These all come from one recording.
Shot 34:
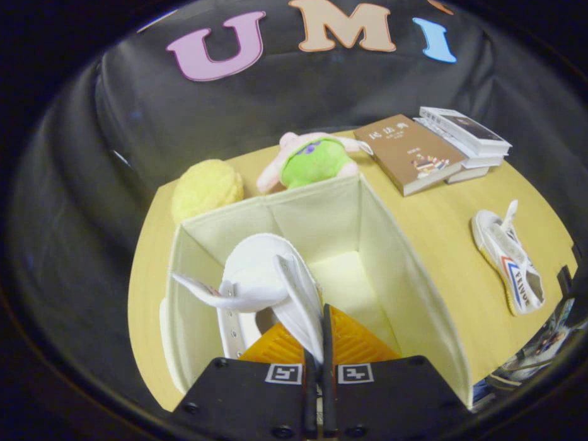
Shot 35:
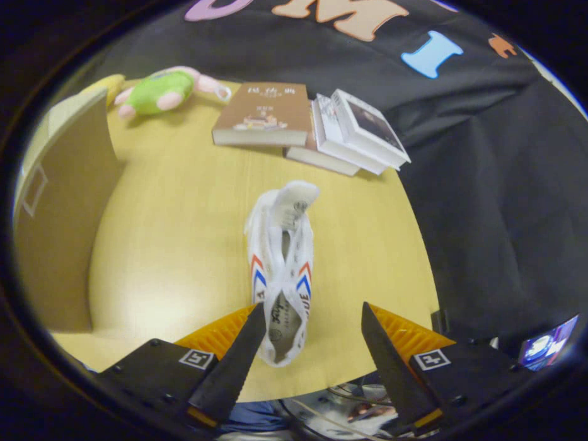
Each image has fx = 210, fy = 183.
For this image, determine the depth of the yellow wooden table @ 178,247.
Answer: 24.2 cm.
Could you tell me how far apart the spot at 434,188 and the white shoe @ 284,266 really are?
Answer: 94.2 cm.
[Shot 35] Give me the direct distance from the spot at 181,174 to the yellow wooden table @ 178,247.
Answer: 13.6 cm.
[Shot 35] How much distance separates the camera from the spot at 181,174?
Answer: 29.0 cm.
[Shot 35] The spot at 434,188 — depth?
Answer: 81.6 cm.
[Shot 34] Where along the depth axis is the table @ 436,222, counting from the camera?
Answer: 32.9 cm.
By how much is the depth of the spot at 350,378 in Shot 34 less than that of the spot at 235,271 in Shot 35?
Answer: 20.4 cm.
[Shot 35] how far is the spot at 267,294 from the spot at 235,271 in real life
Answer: 7.7 cm.
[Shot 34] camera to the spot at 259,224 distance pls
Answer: 23.6 cm.
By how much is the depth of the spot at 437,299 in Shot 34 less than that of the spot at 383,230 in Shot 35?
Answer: 30.1 cm.
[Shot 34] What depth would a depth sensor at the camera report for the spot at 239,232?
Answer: 24.1 cm.
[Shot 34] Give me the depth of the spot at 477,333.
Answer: 17.4 cm.
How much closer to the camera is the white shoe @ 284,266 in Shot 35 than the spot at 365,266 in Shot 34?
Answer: 6.5 cm.
